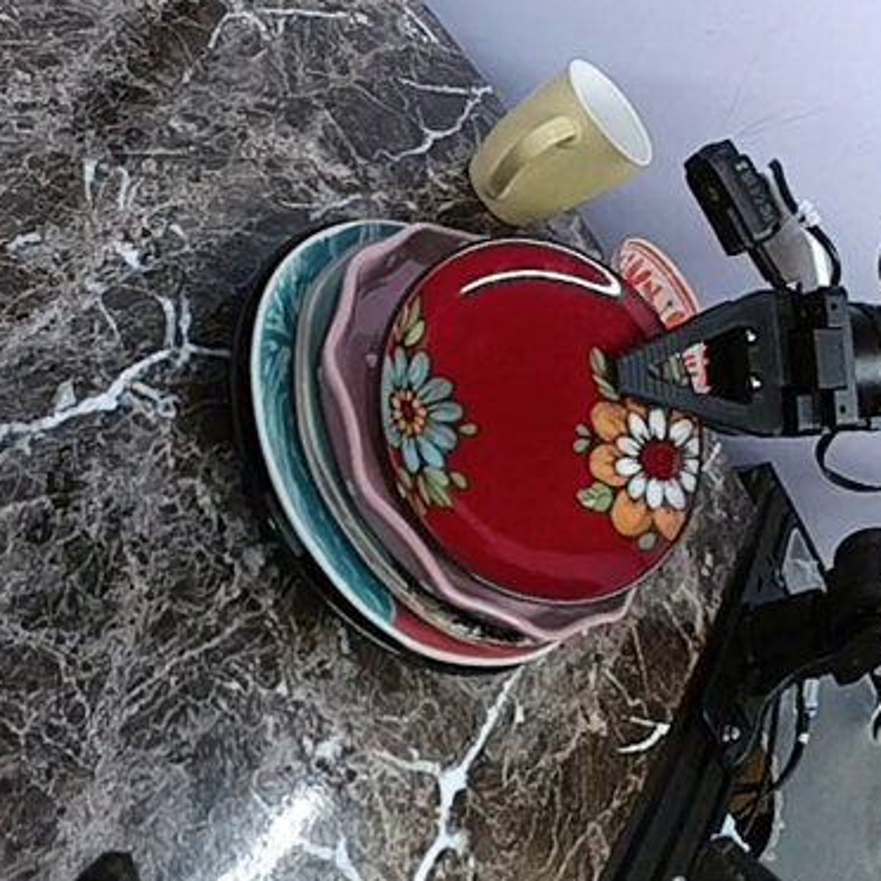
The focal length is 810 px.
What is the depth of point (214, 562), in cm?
30.2
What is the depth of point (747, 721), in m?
0.502
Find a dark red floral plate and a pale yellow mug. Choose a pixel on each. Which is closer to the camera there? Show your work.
Dark red floral plate: at (545, 481), depth ≈ 33.9 cm
Pale yellow mug: at (571, 140), depth ≈ 44.4 cm
Compare the depths: 33.9 < 44.4
Closer to the camera: dark red floral plate
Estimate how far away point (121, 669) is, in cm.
26.2
